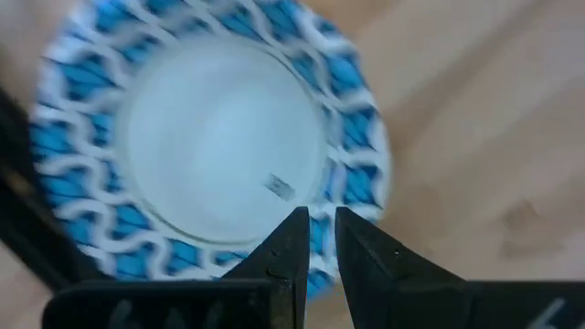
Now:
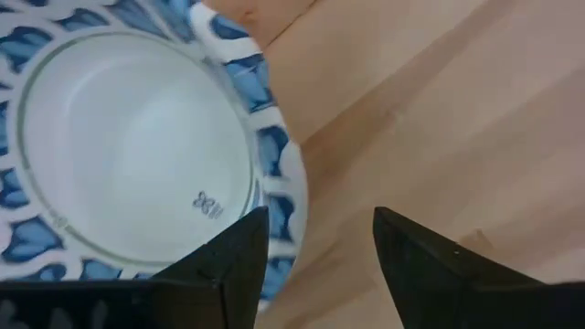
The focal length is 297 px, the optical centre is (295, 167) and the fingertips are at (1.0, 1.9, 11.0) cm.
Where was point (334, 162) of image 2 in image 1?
[401, 136]
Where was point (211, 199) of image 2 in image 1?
[282, 181]
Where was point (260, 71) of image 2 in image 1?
[355, 62]
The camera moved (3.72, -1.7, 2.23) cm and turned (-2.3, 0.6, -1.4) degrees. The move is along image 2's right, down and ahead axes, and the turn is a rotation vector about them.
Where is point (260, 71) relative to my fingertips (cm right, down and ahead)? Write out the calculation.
Match in image 1: (355, 62)
Lens distortion: small
With the camera's turn undone = (355, 62) rotated by (2.3, -0.6, 1.4) degrees = (355, 50)
Shift in x = 355 − 260 = 95 px
Pixels from centre = 355 − 295 = 60 px
Depth = (focal length × move right − pixels from centre × move ahead) ÷ shift = (297 × 3.72 − 60 × 2.23) ÷ 95 = (1104.84 − 133.8) ÷ 95 = 971.04 ÷ 95 = 10.2 cm
Right of the camera = (x − centre x) × depth ÷ focal length = (260 − 295) × 10.2 ÷ 297 = -1.2 cm
Down from the camera = (y − centre y) × depth ÷ focal length = (71 − 167) × 10.2 ÷ 297 = -3.3 cm
From the fingertips = (right, down, depth) − fingertips = (-1.2, -3.3, 10.2) − (1.0, 1.9, 11.0) = (-2.2, -5.2, -0.8) cm
Would closing now pinch that exact spot? no
